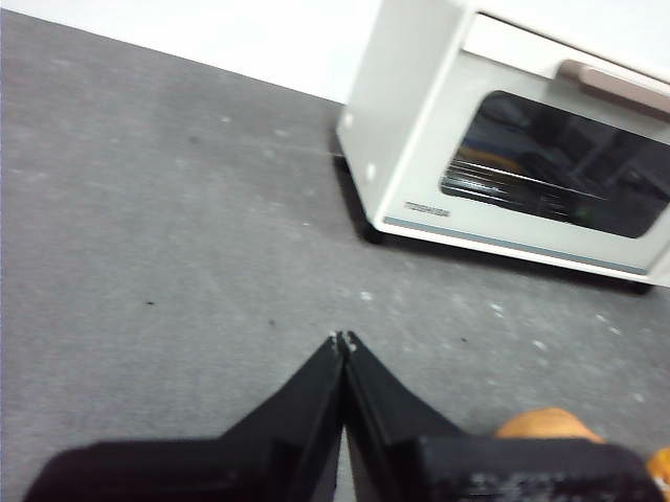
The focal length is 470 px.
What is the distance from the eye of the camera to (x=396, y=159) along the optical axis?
370 millimetres

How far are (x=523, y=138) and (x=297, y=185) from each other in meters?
0.216

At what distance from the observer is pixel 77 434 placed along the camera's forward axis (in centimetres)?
21.1

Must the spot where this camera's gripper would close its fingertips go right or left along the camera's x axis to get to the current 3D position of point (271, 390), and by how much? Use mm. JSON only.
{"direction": "left", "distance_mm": 40}

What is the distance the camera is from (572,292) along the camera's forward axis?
47.8cm

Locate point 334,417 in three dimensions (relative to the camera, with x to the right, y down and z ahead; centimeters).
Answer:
(-0.2, 3.6, 10.4)

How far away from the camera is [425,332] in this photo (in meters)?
0.349

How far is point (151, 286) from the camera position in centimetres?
29.8

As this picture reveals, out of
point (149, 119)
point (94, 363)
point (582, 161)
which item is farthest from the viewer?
point (149, 119)

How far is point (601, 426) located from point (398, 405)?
30.7 centimetres

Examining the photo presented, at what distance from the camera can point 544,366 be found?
0.363 metres

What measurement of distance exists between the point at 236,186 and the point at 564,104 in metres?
0.279

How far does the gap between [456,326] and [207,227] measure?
0.208 metres

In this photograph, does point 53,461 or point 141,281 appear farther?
point 141,281

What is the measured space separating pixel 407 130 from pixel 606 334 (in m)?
0.264

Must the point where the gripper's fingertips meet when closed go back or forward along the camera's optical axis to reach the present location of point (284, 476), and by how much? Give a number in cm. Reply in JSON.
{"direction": "back", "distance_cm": 6.0}

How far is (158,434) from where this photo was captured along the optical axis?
0.732 feet

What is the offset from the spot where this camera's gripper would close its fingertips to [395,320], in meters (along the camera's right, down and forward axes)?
(0.038, 0.021, 0.227)

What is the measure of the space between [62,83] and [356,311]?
40.1 centimetres

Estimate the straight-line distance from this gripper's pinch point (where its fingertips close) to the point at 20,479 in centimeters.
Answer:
15.8

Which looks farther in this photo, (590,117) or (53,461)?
(590,117)

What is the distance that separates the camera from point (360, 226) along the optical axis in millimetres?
449

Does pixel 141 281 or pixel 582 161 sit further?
pixel 582 161

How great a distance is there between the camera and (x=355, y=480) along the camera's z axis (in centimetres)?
10.7

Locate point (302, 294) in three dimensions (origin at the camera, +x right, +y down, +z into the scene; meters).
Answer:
(-0.029, 0.031, 0.339)

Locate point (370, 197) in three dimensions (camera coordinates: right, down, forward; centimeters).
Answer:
(2.3, -4.7, 40.7)

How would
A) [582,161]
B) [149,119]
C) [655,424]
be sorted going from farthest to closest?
[149,119]
[582,161]
[655,424]
